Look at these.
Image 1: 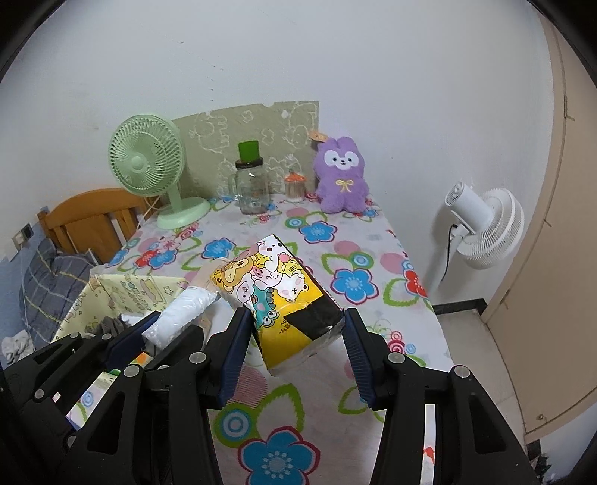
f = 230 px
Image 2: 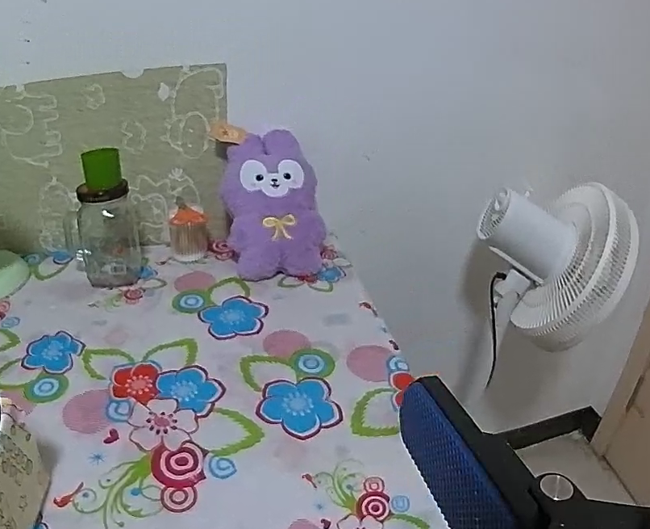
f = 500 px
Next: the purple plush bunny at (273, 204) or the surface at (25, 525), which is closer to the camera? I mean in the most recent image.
The surface at (25, 525)
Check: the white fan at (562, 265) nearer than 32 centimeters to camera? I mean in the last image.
No
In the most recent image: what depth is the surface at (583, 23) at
Approximately 80.1 centimeters
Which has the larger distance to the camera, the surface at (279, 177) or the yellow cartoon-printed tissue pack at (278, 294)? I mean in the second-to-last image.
The surface at (279, 177)
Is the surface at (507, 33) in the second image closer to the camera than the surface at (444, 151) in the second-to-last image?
No
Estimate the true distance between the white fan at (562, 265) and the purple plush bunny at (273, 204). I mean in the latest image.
Approximately 47.7 centimeters
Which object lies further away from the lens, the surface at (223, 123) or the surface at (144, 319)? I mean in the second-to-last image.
The surface at (223, 123)
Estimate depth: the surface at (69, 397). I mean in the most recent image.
Approximately 44.2 centimeters
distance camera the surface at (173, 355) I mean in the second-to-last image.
Approximately 10.1 centimeters
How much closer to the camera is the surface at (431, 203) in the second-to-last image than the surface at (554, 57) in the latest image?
10.9 centimeters
